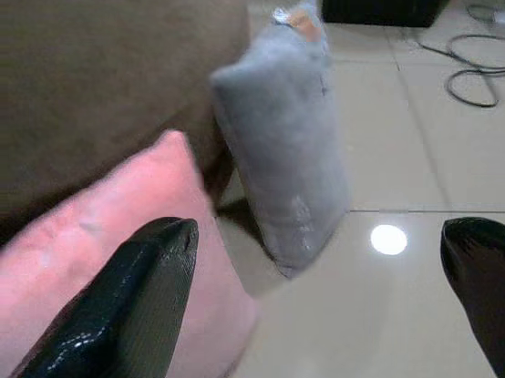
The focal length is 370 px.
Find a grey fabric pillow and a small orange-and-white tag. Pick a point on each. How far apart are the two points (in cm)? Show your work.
Grey fabric pillow: pixel (278, 138), depth ≈ 49.8 cm
Small orange-and-white tag: pixel (293, 17), depth ≈ 52.2 cm
Offset across the image ≈ 17.6 cm
Depth offset = 52.2 - 49.8 = 2.4 cm
Total distance = sqrt(offset across the image^2 + depth offset^2) = sqrt(17.6^2 + 2.4^2) = 17.8 cm
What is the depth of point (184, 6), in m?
0.483
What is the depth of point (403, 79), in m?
1.051
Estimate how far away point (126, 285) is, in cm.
6.5
